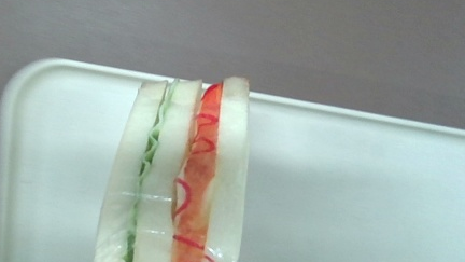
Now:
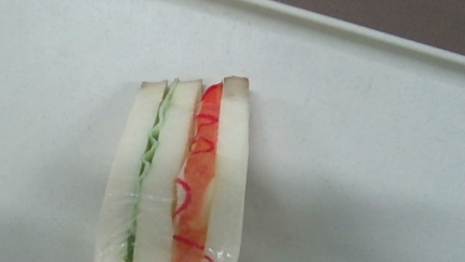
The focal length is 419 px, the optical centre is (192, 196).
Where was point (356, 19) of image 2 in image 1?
[372, 103]
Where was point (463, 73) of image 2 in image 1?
[447, 133]
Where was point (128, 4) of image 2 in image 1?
hidden
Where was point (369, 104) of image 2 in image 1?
[385, 160]
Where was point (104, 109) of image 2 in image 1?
hidden
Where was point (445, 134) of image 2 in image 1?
[438, 175]
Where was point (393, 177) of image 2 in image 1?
[405, 208]
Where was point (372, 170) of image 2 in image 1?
[390, 206]
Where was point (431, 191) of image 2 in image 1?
[431, 215]
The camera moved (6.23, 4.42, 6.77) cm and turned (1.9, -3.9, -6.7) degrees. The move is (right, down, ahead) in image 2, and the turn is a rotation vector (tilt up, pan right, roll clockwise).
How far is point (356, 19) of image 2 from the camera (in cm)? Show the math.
Match in image 1: (372, 103)
Lens distortion: small
With the camera's turn undone = (372, 103) rotated by (-1.9, 3.9, 6.7) degrees = (415, 138)
Disparity in y = 138 − 19 = 119 px
Pixels from centre = 138 − 196 = -58 px
Depth = (focal length × move down − pixels from centre × move ahead) ÷ disparity = (419 × 4.42 − (-58) × 6.77) ÷ 119 = (1851.98 − (-392.66)) ÷ 119 = 2244.64 ÷ 119 = 18.9 cm
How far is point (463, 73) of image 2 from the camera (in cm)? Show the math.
Match in image 1: (447, 133)
Lens distortion: small
With the camera's turn undone = (447, 133) rotated by (-1.9, 3.9, 6.7) degrees = (492, 178)
Disparity in y = 178 − 73 = 105 px
Pixels from centre = 178 − 196 = -18 px
Depth = (focal length × move down − pixels from centre × move ahead) ÷ disparity = (419 × 4.42 − (-18) × 6.77) ÷ 105 = (1851.98 − (-121.86)) ÷ 105 = 1973.84 ÷ 105 = 18.8 cm
